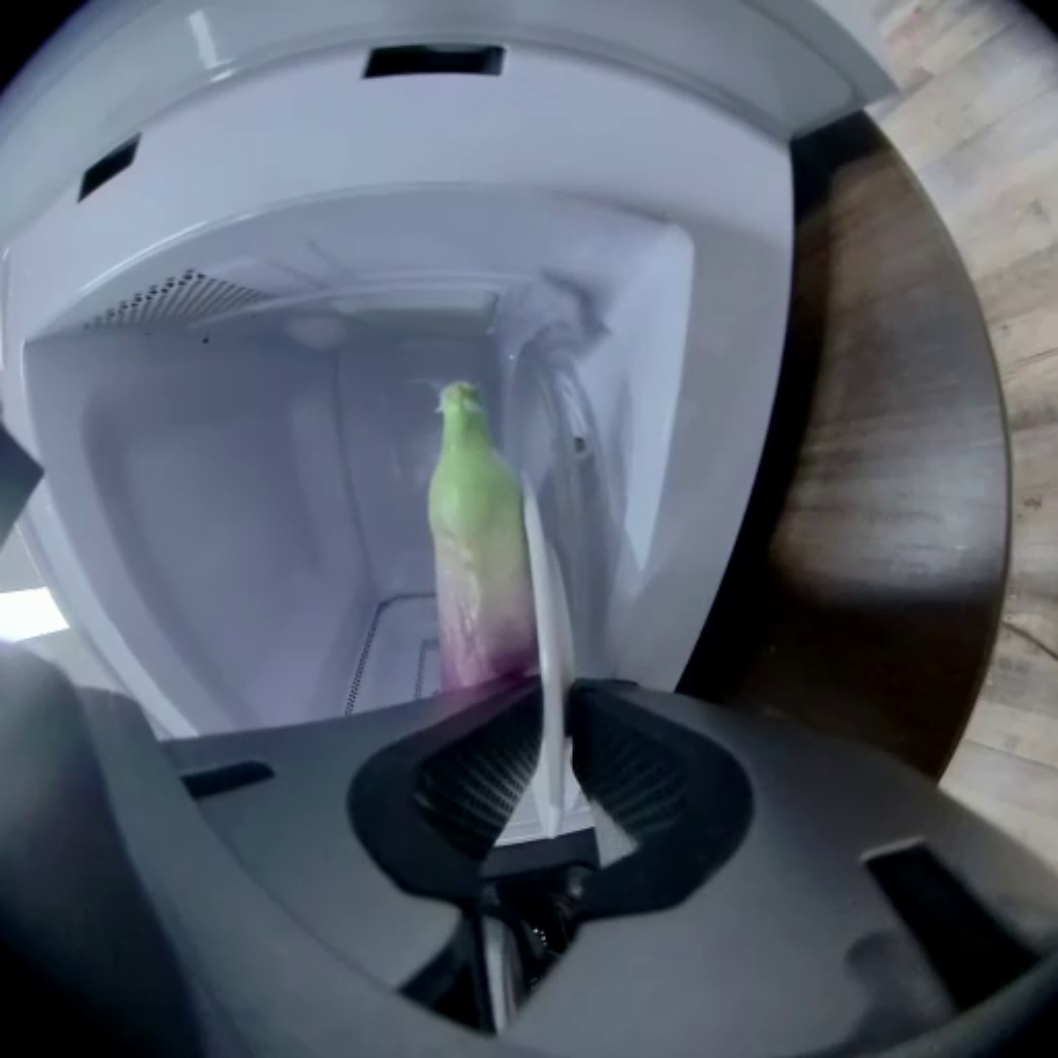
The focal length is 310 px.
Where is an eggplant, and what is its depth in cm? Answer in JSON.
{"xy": [478, 546], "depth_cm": 10.0}
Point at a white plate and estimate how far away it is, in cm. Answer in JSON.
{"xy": [544, 620], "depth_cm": 9.8}
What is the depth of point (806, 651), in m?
0.07
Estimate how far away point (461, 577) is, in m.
0.10
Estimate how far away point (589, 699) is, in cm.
8.7
